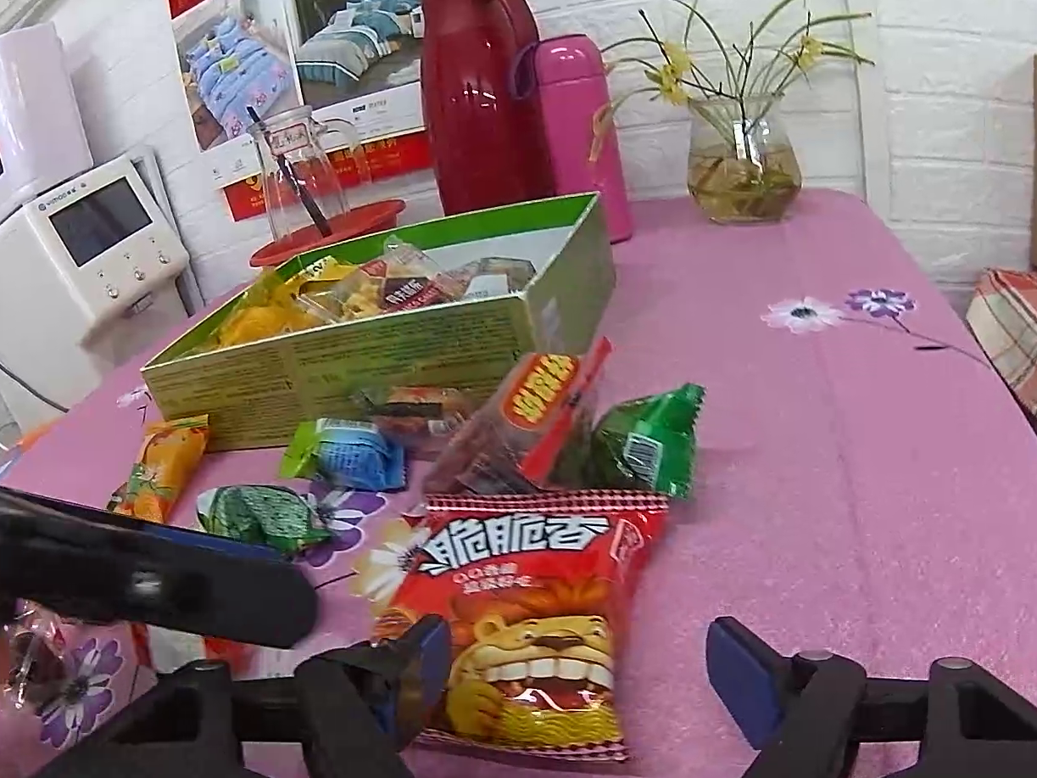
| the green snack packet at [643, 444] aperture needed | 0.04 meters |
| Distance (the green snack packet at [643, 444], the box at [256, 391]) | 0.23 meters |
